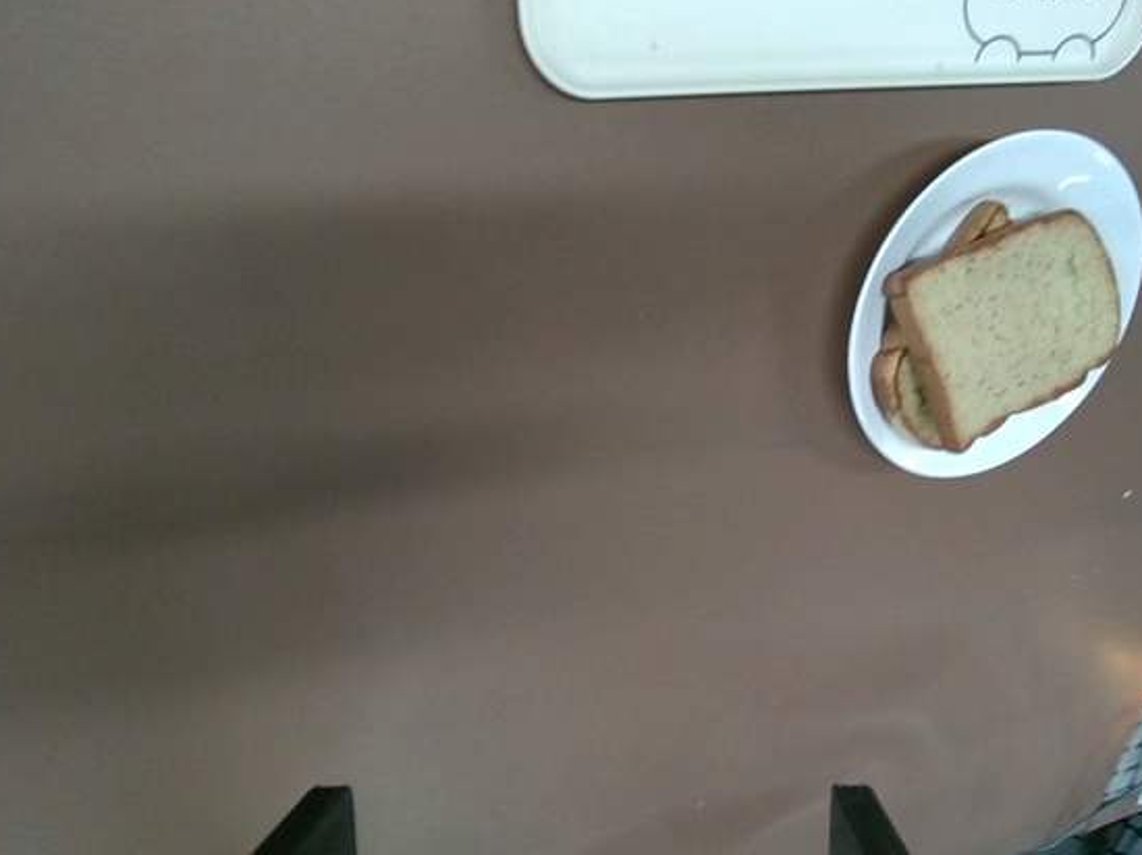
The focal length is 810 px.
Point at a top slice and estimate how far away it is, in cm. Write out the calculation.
Pixel: (1005, 318)
Edge pixels: (981, 242), (1046, 401)
Size in pixels = √((1046 - 981)² + (401 - 242)²) = 172 px
Actual size ≈ 10.5 cm
Depth = focal length · actual size / size in pixels = 810 · 10.5 / 172 = 49.4 cm
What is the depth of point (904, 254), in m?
0.47
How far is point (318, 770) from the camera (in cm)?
51.4
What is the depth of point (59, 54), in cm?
31.5
